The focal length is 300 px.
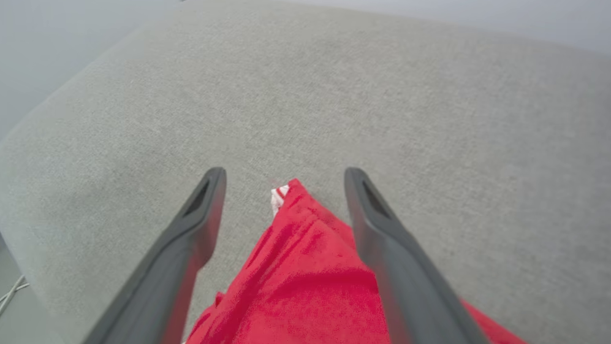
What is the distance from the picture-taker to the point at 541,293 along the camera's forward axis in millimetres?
187

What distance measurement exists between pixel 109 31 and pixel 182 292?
3.099ft

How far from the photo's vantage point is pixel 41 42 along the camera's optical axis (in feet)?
2.130

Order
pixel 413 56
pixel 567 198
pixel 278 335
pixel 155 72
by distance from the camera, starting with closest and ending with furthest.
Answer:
pixel 278 335 → pixel 567 198 → pixel 413 56 → pixel 155 72

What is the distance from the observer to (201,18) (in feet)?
1.610

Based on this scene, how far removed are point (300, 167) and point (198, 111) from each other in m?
0.149

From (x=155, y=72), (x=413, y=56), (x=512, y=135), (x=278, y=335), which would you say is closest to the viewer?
(x=278, y=335)

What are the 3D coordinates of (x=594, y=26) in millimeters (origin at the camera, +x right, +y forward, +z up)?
(413, 435, 208)

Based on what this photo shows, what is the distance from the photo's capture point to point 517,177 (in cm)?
23.1

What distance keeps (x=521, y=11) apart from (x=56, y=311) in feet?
2.309

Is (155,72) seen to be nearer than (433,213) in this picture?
No

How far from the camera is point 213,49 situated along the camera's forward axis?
0.409 meters

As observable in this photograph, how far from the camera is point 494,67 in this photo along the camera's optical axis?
311 mm

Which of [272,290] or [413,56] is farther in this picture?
[413,56]

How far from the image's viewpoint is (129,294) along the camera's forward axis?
62mm

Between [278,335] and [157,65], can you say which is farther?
[157,65]

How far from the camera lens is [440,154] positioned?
0.251m

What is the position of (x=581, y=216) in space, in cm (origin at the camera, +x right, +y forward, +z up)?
(18.2, 20.8, -2.9)

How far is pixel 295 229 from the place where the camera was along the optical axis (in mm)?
195

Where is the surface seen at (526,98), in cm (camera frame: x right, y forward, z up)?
(19.6, 27.8, 6.6)

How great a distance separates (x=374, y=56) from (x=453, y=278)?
0.806ft

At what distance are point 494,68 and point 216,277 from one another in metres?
0.327

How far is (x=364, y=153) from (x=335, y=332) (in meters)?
0.142
